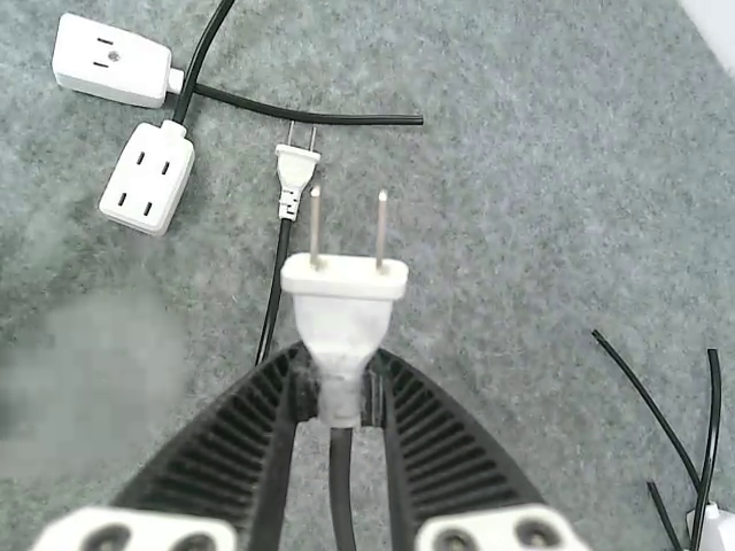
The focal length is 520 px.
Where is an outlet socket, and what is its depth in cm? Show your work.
Location: (145, 178)
Edge pixels: (129, 225), (174, 123)
Size in the image = sqrt((174 - 129)**2 + (225 - 123)**2) = 111 px
Actual size ~ 5.6 cm
Distance = focal length * actual size / size in the image = 520 * 5.6 / 111 = 26.2 cm
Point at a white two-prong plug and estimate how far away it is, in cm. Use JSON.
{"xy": [341, 293], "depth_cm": 11.4}
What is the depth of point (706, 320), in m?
0.349
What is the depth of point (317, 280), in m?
0.113
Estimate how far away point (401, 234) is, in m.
0.299
